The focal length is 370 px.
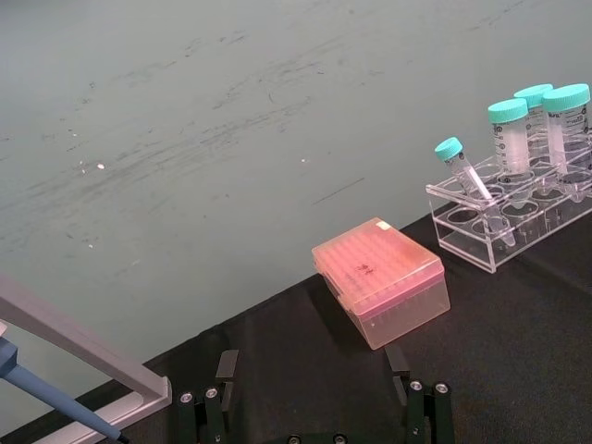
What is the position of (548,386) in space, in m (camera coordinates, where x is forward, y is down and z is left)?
(0.232, 0.109, -0.162)

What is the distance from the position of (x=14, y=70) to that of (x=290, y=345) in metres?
0.552

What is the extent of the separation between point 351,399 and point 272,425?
0.064 m

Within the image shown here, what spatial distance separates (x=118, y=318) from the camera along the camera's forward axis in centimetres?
67.6

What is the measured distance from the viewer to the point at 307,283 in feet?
1.418

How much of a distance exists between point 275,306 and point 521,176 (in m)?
0.293

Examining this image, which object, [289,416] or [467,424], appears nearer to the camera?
[467,424]

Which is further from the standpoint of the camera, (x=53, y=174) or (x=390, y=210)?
(x=390, y=210)

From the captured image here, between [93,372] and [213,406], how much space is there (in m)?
0.703

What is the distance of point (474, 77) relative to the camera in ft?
2.459

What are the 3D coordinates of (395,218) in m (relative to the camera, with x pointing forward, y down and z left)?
(0.790, 0.005, -0.212)

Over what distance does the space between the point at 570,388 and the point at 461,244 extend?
0.576 feet

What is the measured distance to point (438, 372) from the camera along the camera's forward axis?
0.875ft

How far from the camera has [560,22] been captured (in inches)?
30.66

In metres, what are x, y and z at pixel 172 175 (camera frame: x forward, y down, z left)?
(0.628, -0.071, 0.216)

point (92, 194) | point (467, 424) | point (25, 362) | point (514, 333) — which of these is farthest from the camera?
point (25, 362)

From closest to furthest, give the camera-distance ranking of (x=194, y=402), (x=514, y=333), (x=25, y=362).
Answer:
(x=194, y=402)
(x=514, y=333)
(x=25, y=362)

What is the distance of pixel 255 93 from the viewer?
630 millimetres

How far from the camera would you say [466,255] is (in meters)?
0.365

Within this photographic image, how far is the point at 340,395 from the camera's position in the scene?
0.280 m

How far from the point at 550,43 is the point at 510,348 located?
0.808 m

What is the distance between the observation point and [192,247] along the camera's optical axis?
67.6 cm

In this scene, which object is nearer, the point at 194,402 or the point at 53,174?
the point at 194,402
